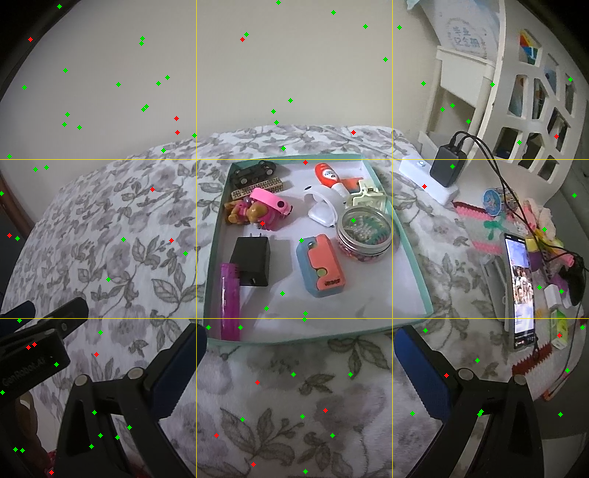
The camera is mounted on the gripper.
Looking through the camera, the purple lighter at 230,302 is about 21 centimeters away.
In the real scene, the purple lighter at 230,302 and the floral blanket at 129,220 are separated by 29 centimeters, point to point.
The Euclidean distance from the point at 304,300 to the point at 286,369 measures 7 centimeters.
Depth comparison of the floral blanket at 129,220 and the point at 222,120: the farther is the point at 222,120.
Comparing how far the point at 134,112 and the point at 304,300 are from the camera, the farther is the point at 134,112.
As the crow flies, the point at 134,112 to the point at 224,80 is 28 centimeters.
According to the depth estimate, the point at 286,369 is 20 centimeters from the camera.
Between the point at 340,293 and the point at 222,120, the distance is 52 centimeters.
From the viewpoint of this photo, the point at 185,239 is 29 centimeters away.
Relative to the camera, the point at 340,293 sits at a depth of 24 centimeters.
